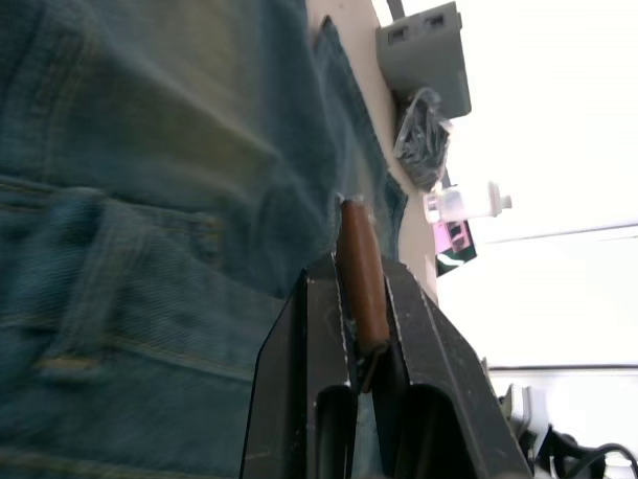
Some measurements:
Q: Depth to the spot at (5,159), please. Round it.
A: 5 in
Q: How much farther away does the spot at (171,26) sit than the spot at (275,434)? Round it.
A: 5 in
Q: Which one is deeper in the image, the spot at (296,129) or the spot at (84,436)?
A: the spot at (296,129)
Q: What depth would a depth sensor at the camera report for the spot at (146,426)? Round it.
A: 5 in
